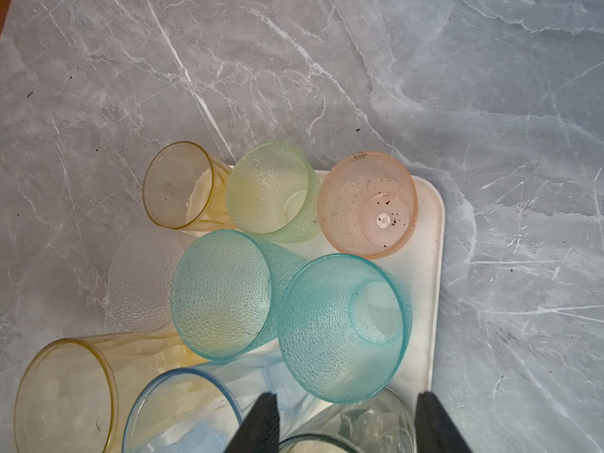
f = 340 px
the dimpled teal tumbler at pixel 345,308 vs the tall translucent green faceted tumbler at pixel 275,182 farther ... tall translucent green faceted tumbler
the dimpled teal tumbler at pixel 345,308 est. width (millimeters) ... 77
